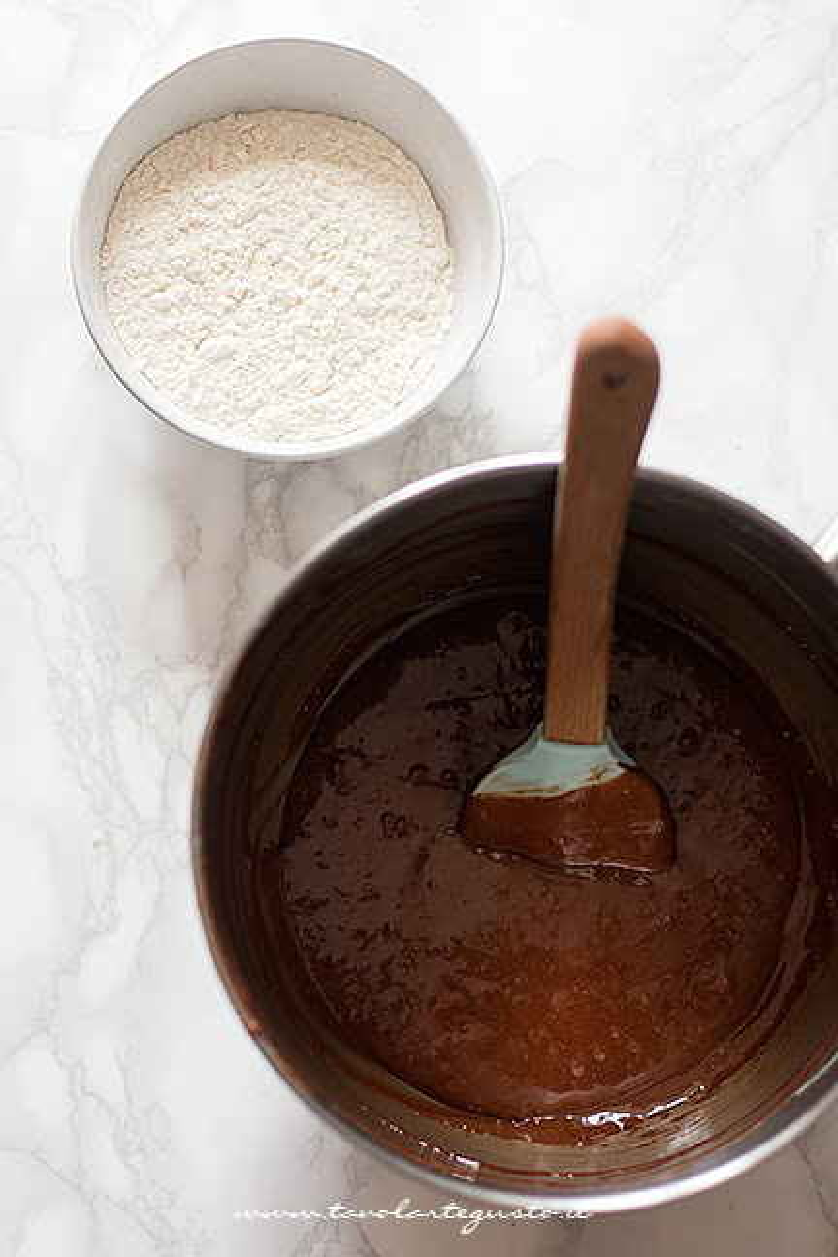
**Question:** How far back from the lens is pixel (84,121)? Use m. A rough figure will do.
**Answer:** about 0.71m

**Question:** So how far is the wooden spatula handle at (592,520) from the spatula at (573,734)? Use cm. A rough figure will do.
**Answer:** about 8cm

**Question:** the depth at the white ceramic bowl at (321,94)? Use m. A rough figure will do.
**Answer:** about 0.69m

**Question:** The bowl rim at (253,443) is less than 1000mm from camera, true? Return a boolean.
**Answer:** true

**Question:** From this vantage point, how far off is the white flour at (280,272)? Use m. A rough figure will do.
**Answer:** about 0.69m

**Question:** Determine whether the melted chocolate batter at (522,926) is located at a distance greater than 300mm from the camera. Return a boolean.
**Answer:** true

